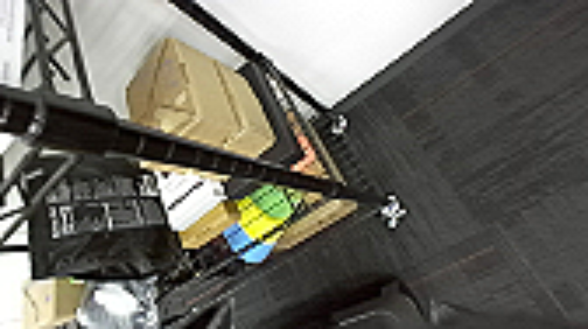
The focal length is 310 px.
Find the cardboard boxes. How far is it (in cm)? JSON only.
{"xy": [197, 96], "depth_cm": 46.6}
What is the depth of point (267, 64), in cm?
64.8
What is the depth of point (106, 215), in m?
0.60
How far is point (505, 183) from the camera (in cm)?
88.6
